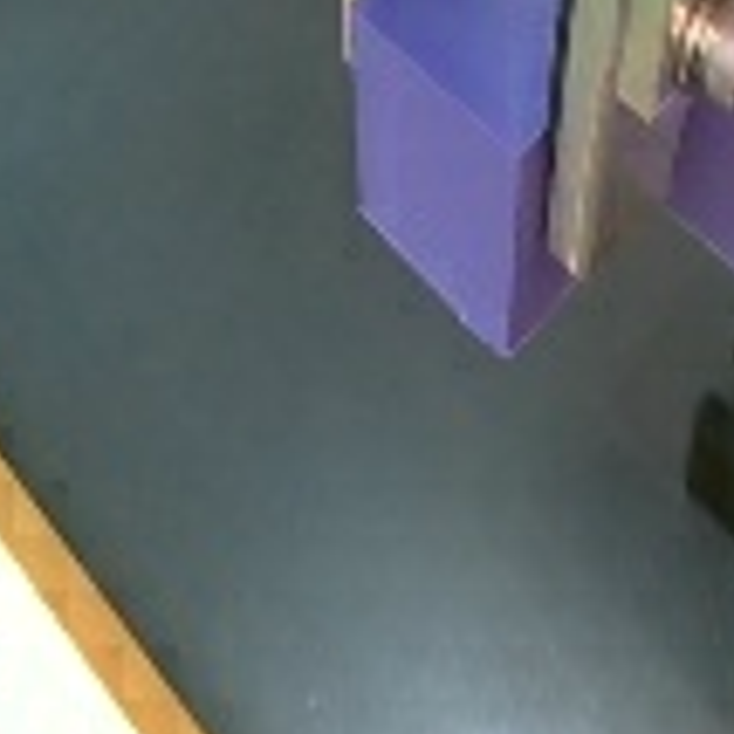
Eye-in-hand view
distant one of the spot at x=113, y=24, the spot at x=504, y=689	The spot at x=113, y=24
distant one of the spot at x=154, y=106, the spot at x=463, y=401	The spot at x=154, y=106
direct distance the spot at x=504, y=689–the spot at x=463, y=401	2.3in
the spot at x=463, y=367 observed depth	11.6in
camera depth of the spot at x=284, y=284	12.4in
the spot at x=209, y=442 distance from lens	12.1in
